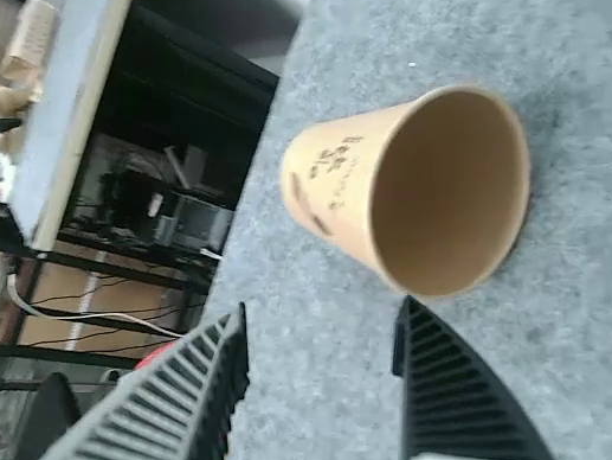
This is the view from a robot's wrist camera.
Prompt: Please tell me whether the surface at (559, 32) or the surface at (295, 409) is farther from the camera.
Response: the surface at (295, 409)

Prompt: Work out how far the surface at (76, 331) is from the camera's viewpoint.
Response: 73.5 inches

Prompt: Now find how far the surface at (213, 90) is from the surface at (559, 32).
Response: 48.4 inches

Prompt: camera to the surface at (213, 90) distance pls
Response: 53.5 inches

